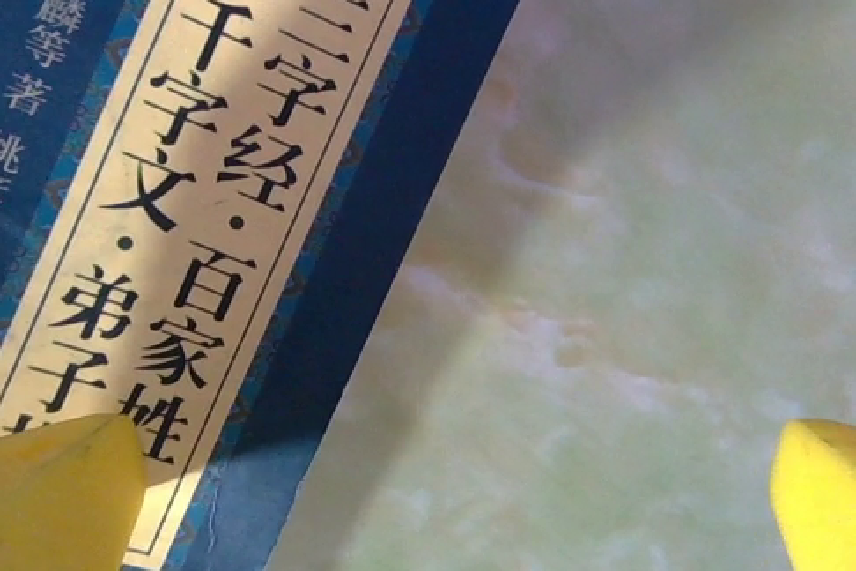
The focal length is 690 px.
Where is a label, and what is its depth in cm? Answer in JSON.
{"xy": [221, 196], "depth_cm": 10.1}
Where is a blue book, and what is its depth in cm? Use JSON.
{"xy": [80, 36], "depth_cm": 9.4}
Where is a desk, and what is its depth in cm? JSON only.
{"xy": [730, 214], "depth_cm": 13.8}
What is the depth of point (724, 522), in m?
0.15
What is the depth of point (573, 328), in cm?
12.8
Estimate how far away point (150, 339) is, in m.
0.10
